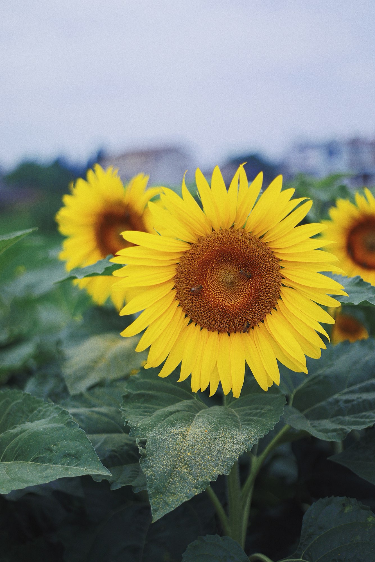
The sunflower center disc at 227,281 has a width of 9 centimeters.
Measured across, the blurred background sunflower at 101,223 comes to 16 centimeters.
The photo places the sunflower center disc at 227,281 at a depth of 60 centimeters.
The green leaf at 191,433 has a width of 12 centimeters.
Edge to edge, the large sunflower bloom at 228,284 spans 19 centimeters.
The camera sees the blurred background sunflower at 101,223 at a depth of 89 centimeters.
